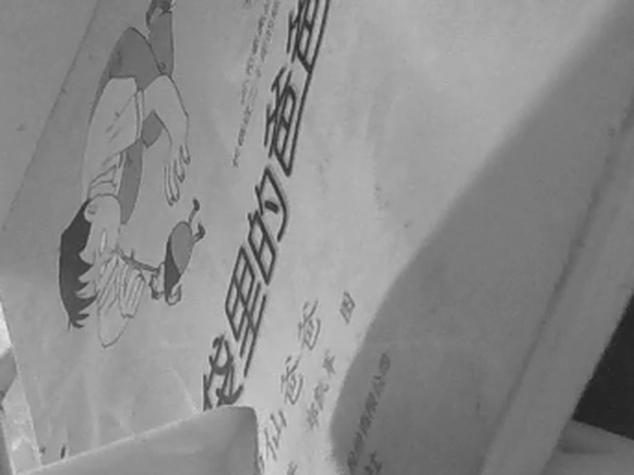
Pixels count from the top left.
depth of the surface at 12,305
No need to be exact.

Roughly 23 centimeters.

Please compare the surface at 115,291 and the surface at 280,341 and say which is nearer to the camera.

The surface at 280,341 is closer.

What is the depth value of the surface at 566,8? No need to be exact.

6 centimeters, roughly.

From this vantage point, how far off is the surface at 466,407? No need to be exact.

It's 7 centimeters away.

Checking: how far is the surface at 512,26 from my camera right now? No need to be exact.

The depth is 7 centimeters.

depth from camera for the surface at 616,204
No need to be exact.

It's about 6 centimeters away.

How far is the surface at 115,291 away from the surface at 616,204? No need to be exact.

Around 13 centimeters, point to point.

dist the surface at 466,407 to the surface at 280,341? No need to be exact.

Around 4 centimeters.

